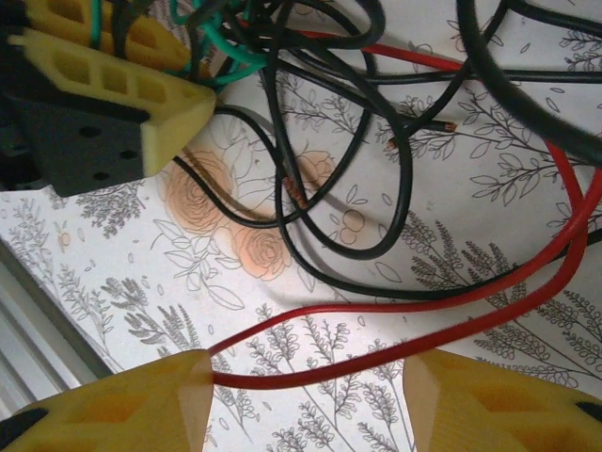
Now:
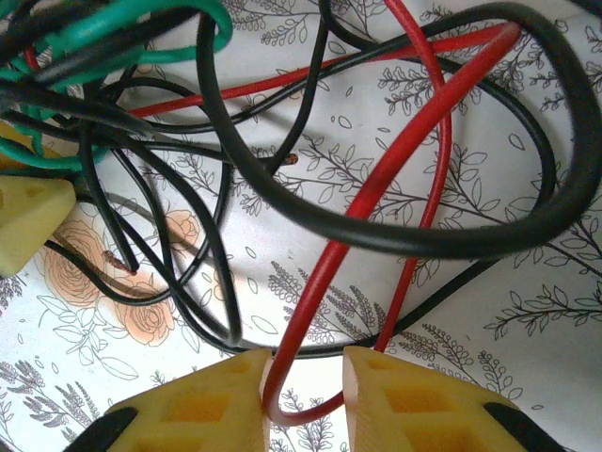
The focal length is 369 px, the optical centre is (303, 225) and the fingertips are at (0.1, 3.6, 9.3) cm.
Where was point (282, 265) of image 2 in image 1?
[419, 215]
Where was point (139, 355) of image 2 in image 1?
[249, 287]
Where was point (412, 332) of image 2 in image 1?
[550, 298]
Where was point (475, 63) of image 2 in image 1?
out of view
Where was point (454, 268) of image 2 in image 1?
out of view
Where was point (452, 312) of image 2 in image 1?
[594, 282]
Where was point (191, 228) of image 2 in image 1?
[326, 169]
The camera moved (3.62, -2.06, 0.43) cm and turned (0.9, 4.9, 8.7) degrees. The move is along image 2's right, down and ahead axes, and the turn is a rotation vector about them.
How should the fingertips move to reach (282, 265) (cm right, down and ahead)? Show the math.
Same point in image 1: (419, 215)
Lens distortion: small
With the camera's turn undone = (419, 215) rotated by (-0.9, -4.9, -8.7) degrees = (383, 206)
Shift in x = 383 − 282 = 101 px
Pixels from centre = 383 − 303 = 80 px
Depth = (focal length × move right − pixels from centre × move ahead) ÷ shift = (369 × 3.62 − 80 × 0.43) ÷ 101 = (1335.78 − 34.4) ÷ 101 = 1301.38 ÷ 101 = 12.9 cm
Right of the camera = (x − centre x) × depth ÷ focal length = (282 − 303) × 12.9 ÷ 369 = -0.7 cm
Down from the camera = (y − centre y) × depth ÷ focal length = (265 − 225) × 12.9 ÷ 369 = 1.4 cm
Offset = (right, down, depth) − fingertips = (-0.7, 1.4, 12.9) − (0.1, 3.6, 9.3) = (-0.8, -2.2, 3.6) cm
If I closed now, would that point be between the fingertips? no
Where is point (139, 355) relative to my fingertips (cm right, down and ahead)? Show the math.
Same point in image 1: (249, 287)
Lens distortion: small
With the camera's turn undone = (249, 287) rotated by (-0.9, -4.9, -8.7) degrees = (227, 304)
Shift in x = 227 − 139 = 88 px
Pixels from centre = 227 − 303 = -76 px
Depth = (focal length × move right − pixels from centre × move ahead) ÷ shift = (369 × 3.62 − (-76) × 0.43) ÷ 88 = (1335.78 − (-32.68)) ÷ 88 = 1368.46 ÷ 88 = 15.6 cm
Right of the camera = (x − centre x) × depth ÷ focal length = (139 − 303) × 15.6 ÷ 369 = -6.9 cm
Down from the camera = (y − centre y) × depth ÷ focal length = (355 − 225) × 15.6 ÷ 369 = 5.5 cm
Offset = (right, down, depth) − fingertips = (-6.9, 5.5, 15.6) − (0.1, 3.6, 9.3) = (-7.0, 1.9, 6.3) cm
If I closed now, would that point be between the fingertips? no
